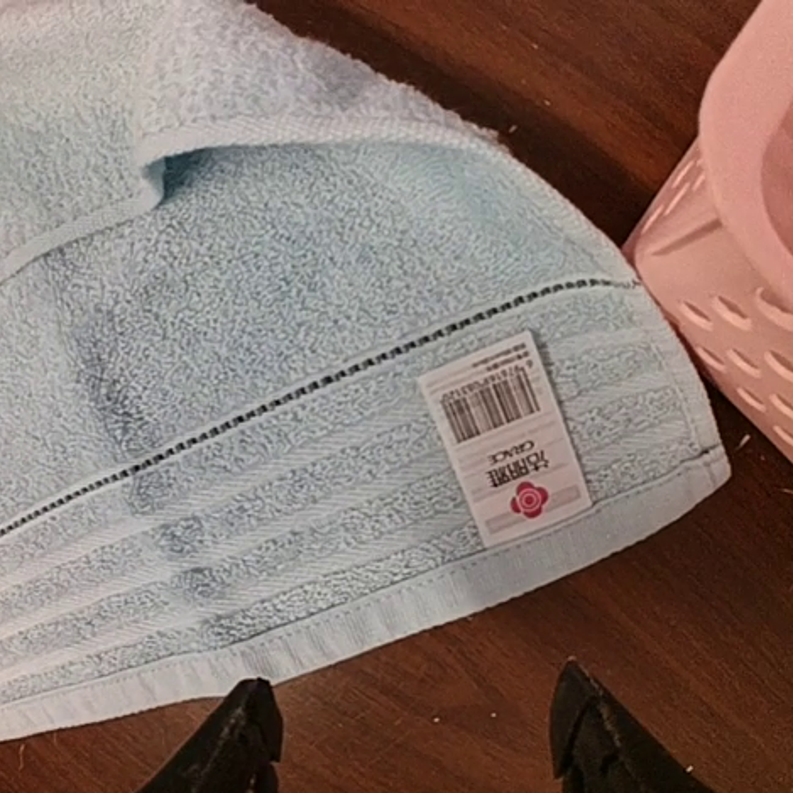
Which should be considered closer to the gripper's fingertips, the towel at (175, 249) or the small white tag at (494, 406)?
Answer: the small white tag
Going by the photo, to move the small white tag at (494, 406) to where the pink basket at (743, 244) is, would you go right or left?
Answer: right
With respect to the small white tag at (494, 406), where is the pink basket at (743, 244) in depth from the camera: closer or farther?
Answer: closer
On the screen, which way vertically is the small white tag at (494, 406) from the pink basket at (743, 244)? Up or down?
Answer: down
